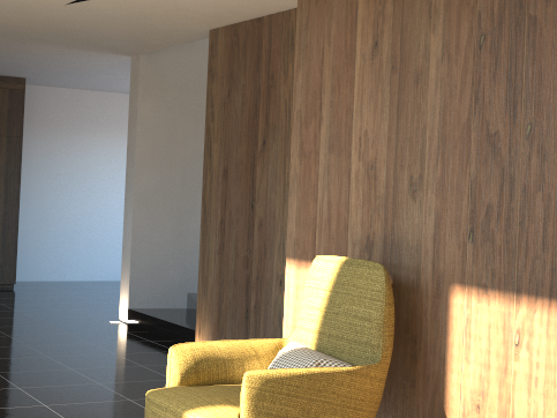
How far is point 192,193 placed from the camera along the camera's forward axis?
1043cm

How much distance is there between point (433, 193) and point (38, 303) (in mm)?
7871

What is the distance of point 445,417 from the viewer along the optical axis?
14.7 ft

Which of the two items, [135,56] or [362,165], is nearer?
[362,165]

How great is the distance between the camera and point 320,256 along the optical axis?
495 cm

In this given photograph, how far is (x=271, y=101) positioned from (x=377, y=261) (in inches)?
110

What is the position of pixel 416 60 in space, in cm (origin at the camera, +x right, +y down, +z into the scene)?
(64, -68, 471)

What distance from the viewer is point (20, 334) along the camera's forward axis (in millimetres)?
9198

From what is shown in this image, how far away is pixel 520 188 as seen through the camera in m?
4.12

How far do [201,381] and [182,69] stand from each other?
6117 millimetres

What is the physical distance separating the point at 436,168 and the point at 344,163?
73cm

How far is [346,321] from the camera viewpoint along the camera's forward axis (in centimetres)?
460

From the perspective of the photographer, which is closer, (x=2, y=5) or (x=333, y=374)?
(x=333, y=374)

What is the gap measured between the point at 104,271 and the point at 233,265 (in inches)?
276

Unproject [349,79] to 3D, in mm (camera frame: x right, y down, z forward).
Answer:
(361, -658, 5173)

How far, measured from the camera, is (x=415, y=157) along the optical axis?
470cm

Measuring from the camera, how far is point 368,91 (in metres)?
5.03

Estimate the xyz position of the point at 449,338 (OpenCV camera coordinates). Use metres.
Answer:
(0.74, 0.56, 4.47)

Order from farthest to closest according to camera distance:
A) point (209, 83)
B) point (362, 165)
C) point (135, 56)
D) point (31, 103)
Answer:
point (31, 103)
point (135, 56)
point (209, 83)
point (362, 165)

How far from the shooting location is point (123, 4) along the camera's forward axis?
289 inches

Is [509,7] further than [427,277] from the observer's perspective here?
No

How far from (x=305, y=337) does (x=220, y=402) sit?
733 mm

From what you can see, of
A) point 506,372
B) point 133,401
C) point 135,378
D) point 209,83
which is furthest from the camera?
point 209,83
